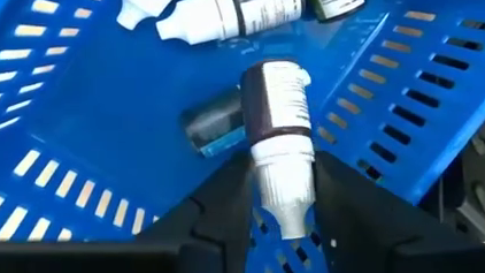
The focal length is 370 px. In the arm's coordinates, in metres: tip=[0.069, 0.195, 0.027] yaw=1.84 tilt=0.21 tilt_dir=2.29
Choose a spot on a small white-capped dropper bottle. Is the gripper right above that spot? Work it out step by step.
Small white-capped dropper bottle: at (275, 112)
Spot straight below the gripper: (283, 166)
Error right in the picture: about -0.004 m
Error up in the picture: about 0.019 m
Picture right, in the arm's axes = (cos(yaw), sin(yaw)) = (cos(1.84), sin(1.84)) = (-0.266, 0.964)
Picture up, in the arm's axes = (-sin(yaw), cos(yaw)) = (-0.964, -0.266)
Move = error right * picture right + error up * picture up = -0.004 * (-0.266, 0.964) + 0.019 * (-0.964, -0.266) = (-0.017, -0.009) m
Goal = tip + move = (0.069, 0.195) + (-0.017, -0.009) = (0.052, 0.186) m
Length of the move = sqrt((-0.017)^2 + (-0.009)^2) = 0.019 m
Lined up (within 0.02 m)? 0.019 < 0.02, so yes
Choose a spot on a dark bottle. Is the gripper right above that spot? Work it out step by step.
Dark bottle: at (213, 123)
Spot straight below the gripper: (283, 166)
Error right in the picture: about -0.018 m
Error up in the picture: about 0.007 m
Picture right, in the arm's axes = (cos(yaw), sin(yaw)) = (cos(1.84), sin(1.84)) = (-0.266, 0.964)
Picture up, in the arm's axes = (-sin(yaw), cos(yaw)) = (-0.964, -0.266)
Move = error right * picture right + error up * picture up = -0.018 * (-0.266, 0.964) + 0.007 * (-0.964, -0.266) = (-0.002, -0.019) m
Goal = tip + move = (0.069, 0.195) + (-0.002, -0.019) = (0.067, 0.176) m
Length of the move = sqrt((-0.002)^2 + (-0.019)^2) = 0.019 m
Lined up (within 0.02 m)? 0.019 < 0.02, so yes
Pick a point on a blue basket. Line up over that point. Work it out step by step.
Blue basket: at (431, 43)
Spot straight below the gripper: (283, 166)
Error right in the picture: about 0.056 m
Error up in the picture: about 0.033 m
Picture right, in the arm's axes = (cos(yaw), sin(yaw)) = (cos(1.84), sin(1.84)) = (-0.266, 0.964)
Picture up, in the arm's axes = (-sin(yaw), cos(yaw)) = (-0.964, -0.266)
Move = error right * picture right + error up * picture up = 0.056 * (-0.266, 0.964) + 0.033 * (-0.964, -0.266) = (-0.047, 0.045) m
Goal = tip + move = (0.069, 0.195) + (-0.047, 0.045) = (0.022, 0.240) m
Length of the move = sqrt((-0.047)^2 + 0.045^2) = 0.065 m
Already lined up (within 0.02 m)? 0.065 >= 0.02, so no
